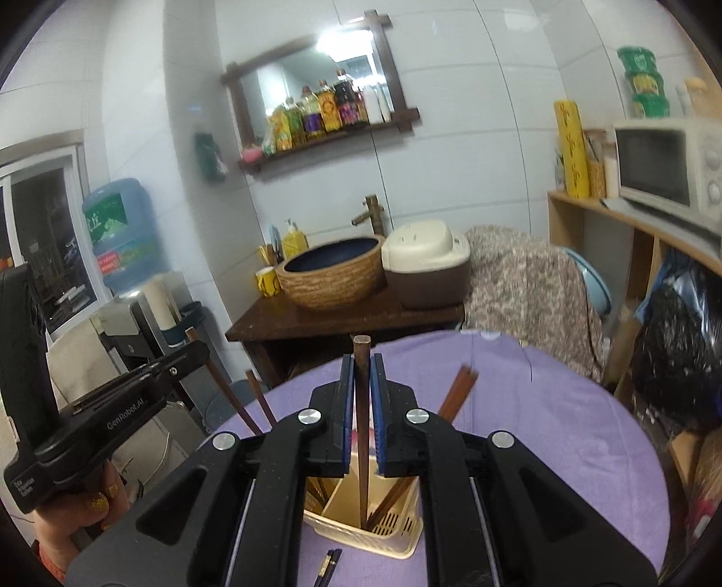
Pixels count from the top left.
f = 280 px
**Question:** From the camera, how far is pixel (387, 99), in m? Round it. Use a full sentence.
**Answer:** The range from the camera to pixel (387, 99) is 0.88 m.

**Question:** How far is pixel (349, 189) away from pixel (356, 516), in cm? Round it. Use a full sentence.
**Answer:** Going straight from pixel (349, 189) to pixel (356, 516) covers 107 cm.

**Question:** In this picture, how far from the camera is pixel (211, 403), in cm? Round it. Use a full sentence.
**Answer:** Pixel (211, 403) is at a depth of 92 cm.

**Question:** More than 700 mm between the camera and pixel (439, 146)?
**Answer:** Yes.

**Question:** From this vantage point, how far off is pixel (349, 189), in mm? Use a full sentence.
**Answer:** Along the camera's viewing axis, pixel (349, 189) is 1072 mm out.

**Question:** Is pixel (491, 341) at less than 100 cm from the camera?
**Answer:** Yes.

